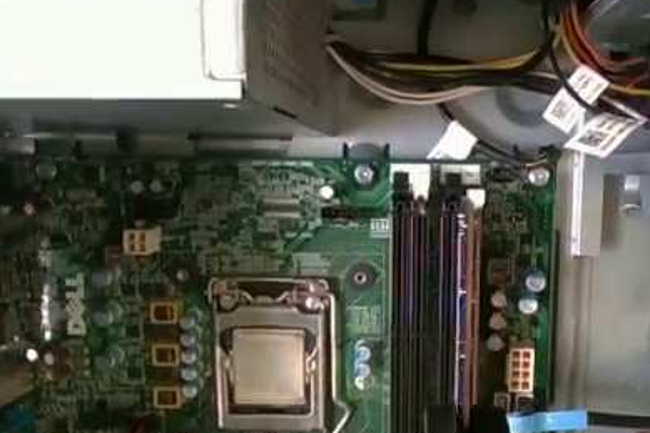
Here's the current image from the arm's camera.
Edge to edge, how wide is the CPU socket?
[A] 11 centimeters
[B] 5 centimeters
[C] 24 centimeters
[D] 2 centimeters
[B]
